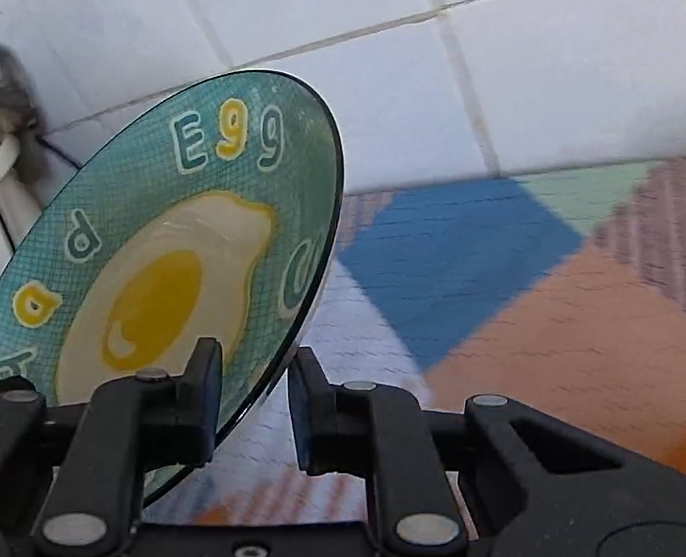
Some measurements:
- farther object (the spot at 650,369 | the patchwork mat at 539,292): patchwork mat at 539,292
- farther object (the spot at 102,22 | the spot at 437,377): spot at 102,22
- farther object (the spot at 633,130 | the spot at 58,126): spot at 58,126
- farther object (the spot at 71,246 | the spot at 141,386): spot at 71,246
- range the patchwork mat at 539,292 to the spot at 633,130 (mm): 119
